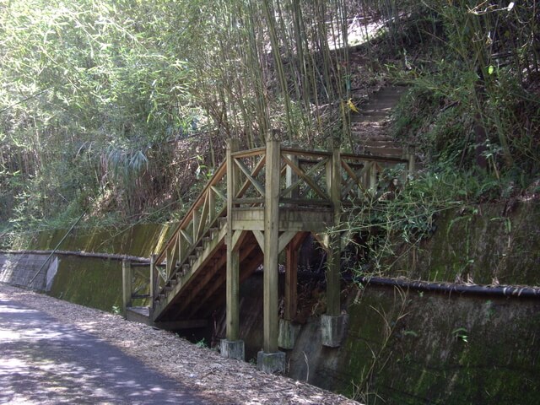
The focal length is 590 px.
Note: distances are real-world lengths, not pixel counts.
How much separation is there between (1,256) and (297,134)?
47.1 feet

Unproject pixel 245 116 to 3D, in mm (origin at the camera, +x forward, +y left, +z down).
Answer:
(9039, 371, -1336)

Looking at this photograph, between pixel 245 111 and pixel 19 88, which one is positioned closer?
pixel 245 111

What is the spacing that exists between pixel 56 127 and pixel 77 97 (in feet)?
13.8

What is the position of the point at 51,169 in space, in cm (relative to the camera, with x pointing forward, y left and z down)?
(1577, 590, -90)

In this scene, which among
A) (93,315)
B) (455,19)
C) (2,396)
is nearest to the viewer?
(2,396)

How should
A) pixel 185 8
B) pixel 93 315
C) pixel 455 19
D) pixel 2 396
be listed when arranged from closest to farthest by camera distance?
pixel 2 396, pixel 455 19, pixel 185 8, pixel 93 315

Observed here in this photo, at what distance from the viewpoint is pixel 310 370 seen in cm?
643

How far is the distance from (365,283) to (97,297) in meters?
7.98

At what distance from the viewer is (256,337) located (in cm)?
783

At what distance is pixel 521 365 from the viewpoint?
14.6 feet

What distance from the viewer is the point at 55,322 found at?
934 centimetres

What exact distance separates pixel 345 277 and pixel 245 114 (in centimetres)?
355

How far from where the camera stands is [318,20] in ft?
28.5

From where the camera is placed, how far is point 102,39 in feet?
33.1

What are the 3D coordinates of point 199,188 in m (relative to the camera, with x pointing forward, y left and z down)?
(11.34, 1.36, -0.27)

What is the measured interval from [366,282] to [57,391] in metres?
3.22

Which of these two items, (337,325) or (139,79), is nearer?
(337,325)

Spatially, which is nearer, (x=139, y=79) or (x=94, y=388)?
(x=94, y=388)

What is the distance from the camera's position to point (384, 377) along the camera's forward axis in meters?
5.47

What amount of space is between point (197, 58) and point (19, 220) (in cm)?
1195

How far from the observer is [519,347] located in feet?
14.8

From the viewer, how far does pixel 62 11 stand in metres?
9.27
